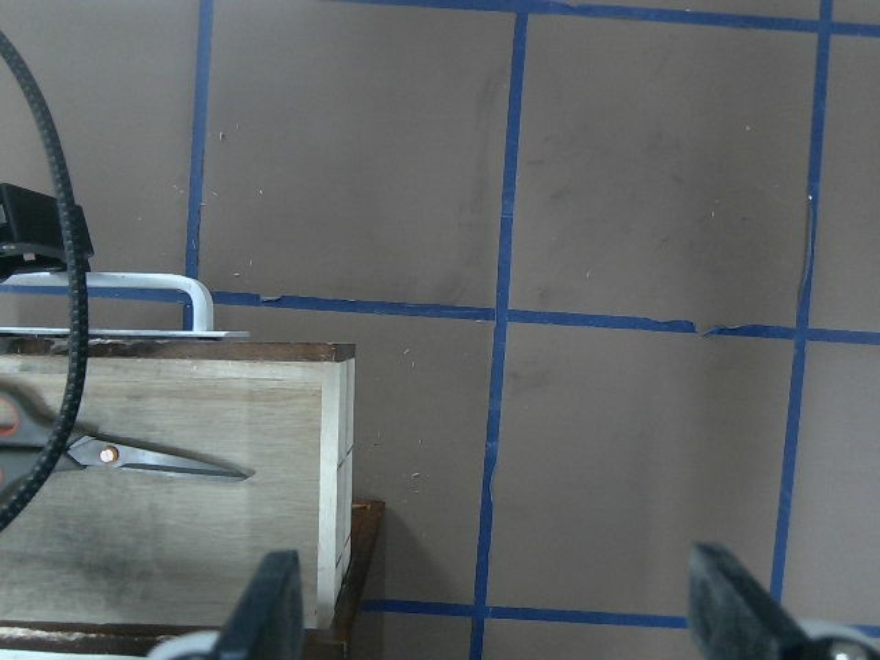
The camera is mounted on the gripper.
Operator: How far ahead along the tool axis is the scissors at pixel [25, 432] from the TCP in mm? Just the number.
Robot: 205
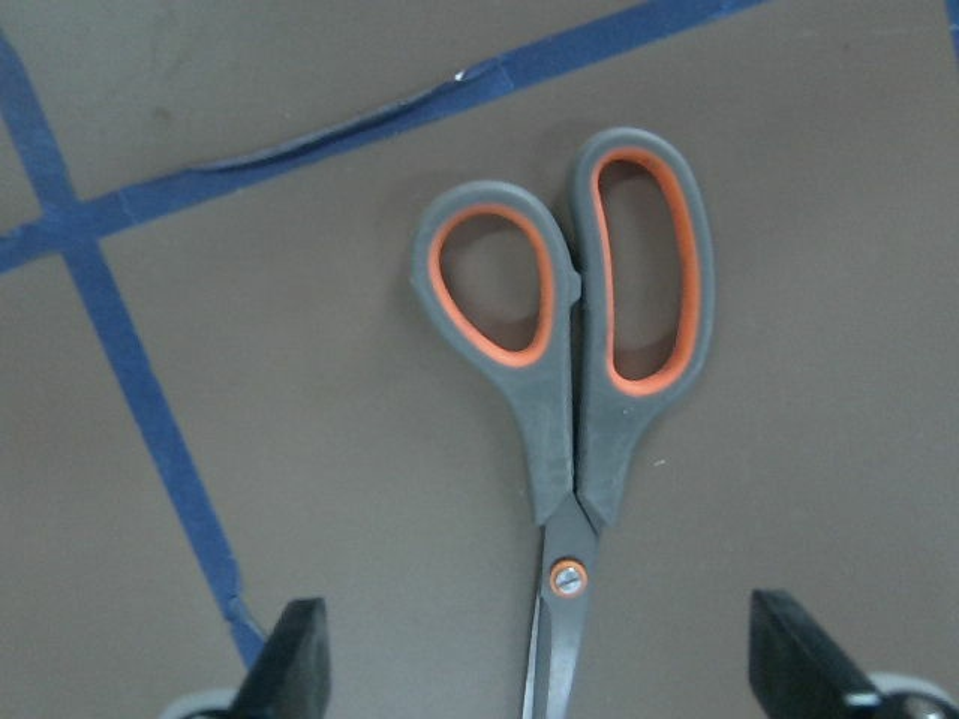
Operator: How far ahead along the tool axis is the scissors at pixel [577, 478] from the TCP in mm? Just the number.
Robot: 33
